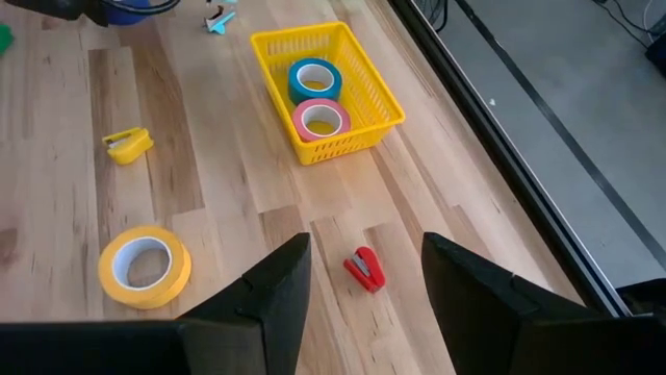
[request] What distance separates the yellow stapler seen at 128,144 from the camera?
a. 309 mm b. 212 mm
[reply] a
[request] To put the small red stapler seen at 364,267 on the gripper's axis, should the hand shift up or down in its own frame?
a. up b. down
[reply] b
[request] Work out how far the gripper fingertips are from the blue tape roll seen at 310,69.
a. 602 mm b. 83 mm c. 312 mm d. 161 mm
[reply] c
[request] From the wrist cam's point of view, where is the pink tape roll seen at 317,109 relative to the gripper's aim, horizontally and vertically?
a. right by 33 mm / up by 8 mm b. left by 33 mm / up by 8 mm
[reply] b
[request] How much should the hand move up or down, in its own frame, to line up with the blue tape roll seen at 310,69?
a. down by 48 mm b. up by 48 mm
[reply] b
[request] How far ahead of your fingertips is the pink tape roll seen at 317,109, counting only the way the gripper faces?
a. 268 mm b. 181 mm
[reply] a
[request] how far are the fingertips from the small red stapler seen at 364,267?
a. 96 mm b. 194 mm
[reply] b
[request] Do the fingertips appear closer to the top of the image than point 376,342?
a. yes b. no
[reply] a
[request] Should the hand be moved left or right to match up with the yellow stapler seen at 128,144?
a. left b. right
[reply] a
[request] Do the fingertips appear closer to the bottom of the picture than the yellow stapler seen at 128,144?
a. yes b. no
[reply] a
